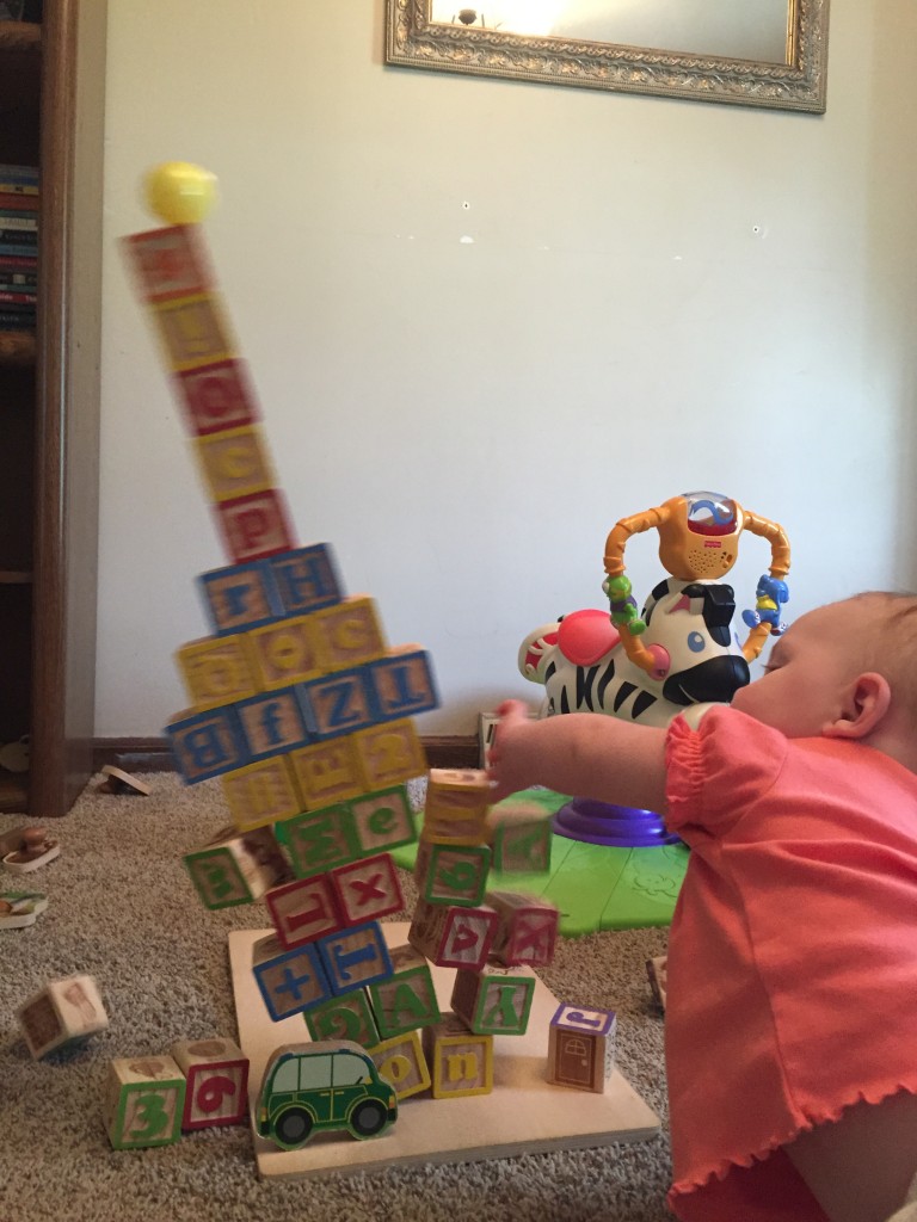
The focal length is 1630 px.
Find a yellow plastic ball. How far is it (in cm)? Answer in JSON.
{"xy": [182, 192], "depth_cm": 98.7}
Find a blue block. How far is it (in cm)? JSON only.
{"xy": [241, 597], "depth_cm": 101.8}
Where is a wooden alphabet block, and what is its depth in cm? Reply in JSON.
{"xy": [237, 866], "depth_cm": 104.4}
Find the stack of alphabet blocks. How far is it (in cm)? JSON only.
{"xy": [327, 757], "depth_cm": 104.0}
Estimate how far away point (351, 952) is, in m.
1.071
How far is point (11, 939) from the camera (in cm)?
137.2
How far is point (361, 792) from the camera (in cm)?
104.6
